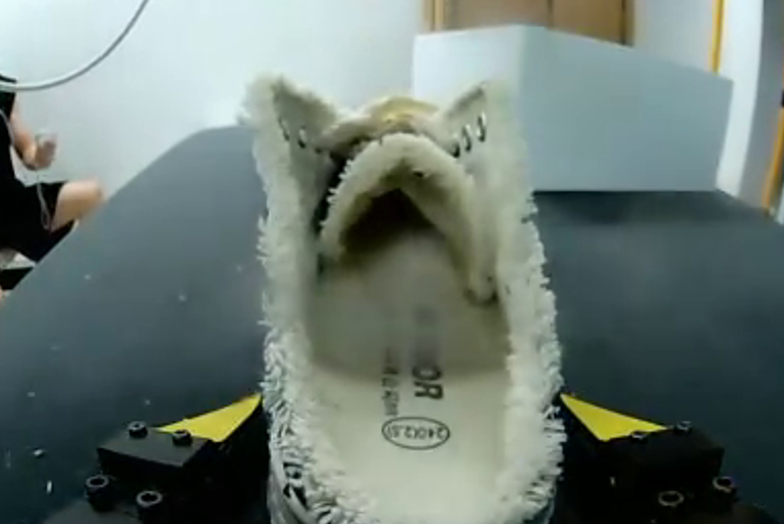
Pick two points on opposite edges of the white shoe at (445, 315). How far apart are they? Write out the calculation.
Real span ≈ 6.8 cm
Endpoints: (267, 326), (552, 310)
Apparent span = √((552 - 267)² + (326 - 310)²) = 285 px
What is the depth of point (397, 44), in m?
1.383
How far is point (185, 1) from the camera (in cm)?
117.3
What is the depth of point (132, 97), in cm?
128.3
